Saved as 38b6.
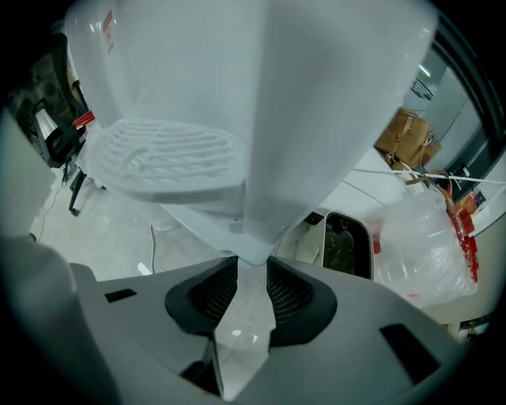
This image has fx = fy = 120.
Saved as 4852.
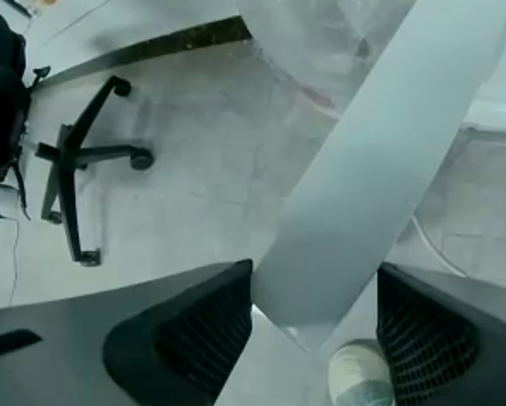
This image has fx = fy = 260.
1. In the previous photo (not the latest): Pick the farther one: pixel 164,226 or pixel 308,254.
Probably pixel 164,226.
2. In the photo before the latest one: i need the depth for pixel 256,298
0.356 metres, roughly.
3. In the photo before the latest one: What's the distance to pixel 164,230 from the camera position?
It's about 0.444 metres away.
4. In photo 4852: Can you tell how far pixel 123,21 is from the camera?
It's about 0.704 metres away.
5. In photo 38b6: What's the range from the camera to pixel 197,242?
It's 0.441 metres away.
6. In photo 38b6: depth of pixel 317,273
Maybe 0.069 metres.
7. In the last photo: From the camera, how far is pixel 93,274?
Estimated at 0.869 metres.
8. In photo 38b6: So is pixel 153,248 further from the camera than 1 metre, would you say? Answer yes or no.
No.
